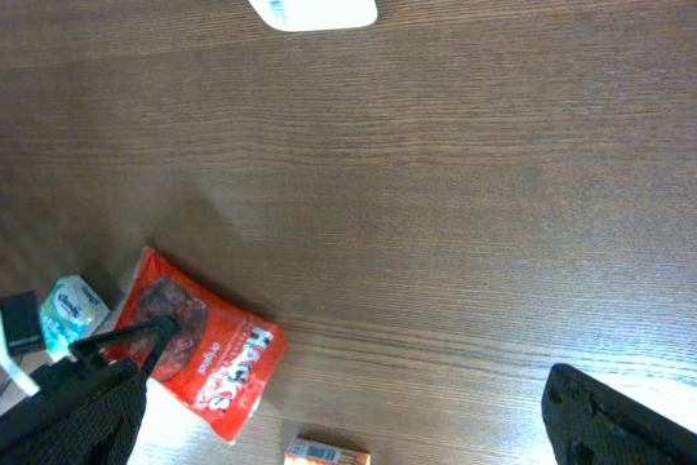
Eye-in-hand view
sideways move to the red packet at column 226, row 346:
left 4 inches
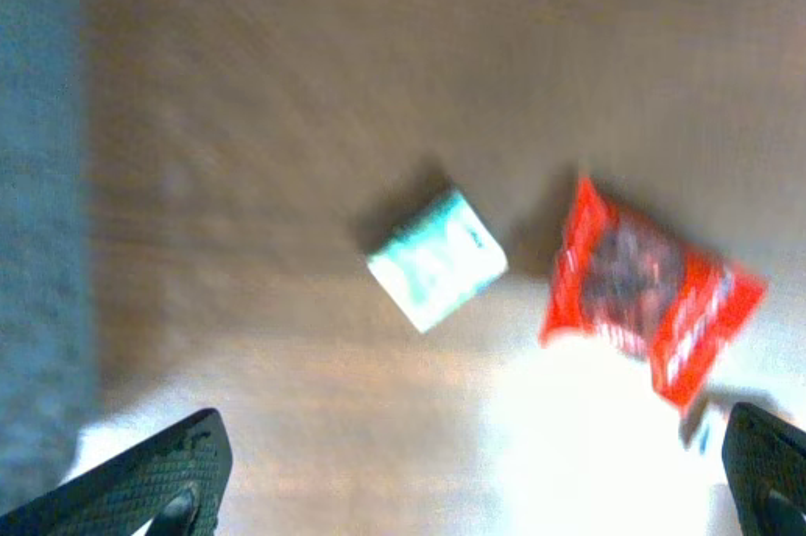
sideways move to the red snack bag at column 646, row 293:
right 4 inches
